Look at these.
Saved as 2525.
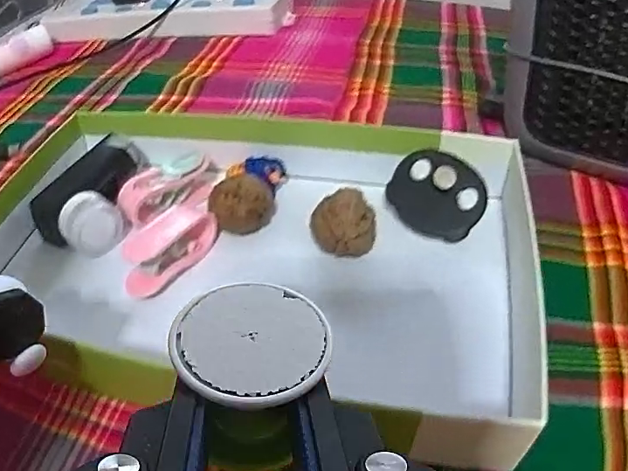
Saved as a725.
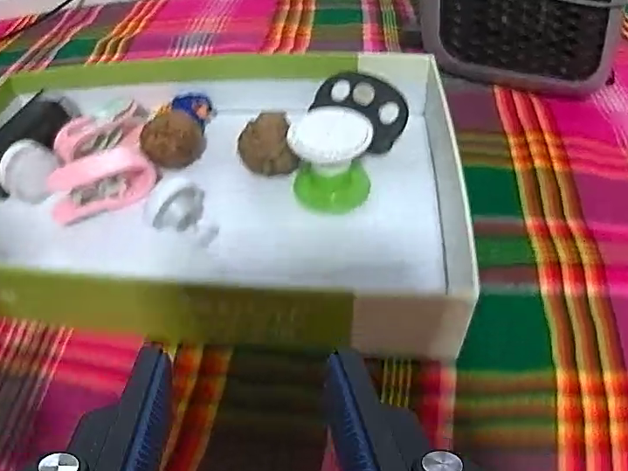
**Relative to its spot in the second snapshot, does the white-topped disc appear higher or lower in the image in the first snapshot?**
lower

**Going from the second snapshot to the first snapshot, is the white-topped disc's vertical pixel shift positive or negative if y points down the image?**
positive

